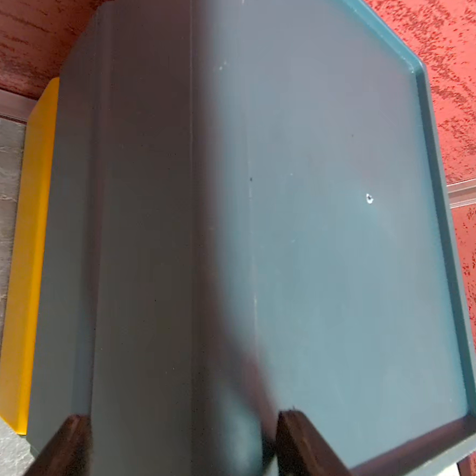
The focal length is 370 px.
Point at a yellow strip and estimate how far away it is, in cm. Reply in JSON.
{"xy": [35, 177], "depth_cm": 24.2}
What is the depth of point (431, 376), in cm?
16.5
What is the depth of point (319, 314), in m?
0.118
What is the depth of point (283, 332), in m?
0.105
